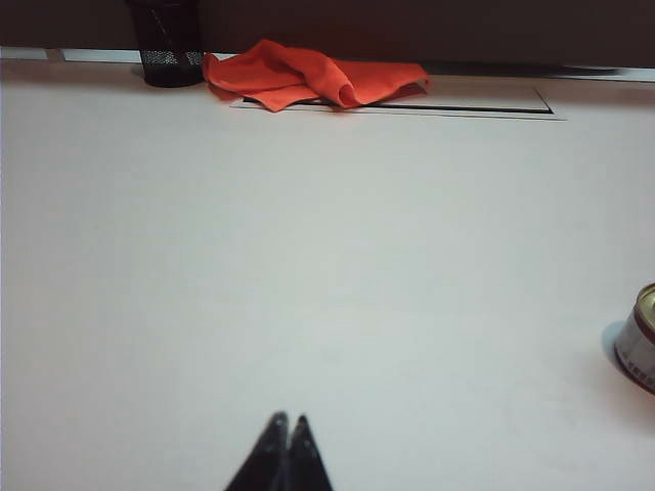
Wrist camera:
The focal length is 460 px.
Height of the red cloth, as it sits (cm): 3.8
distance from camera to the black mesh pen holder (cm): 59.3
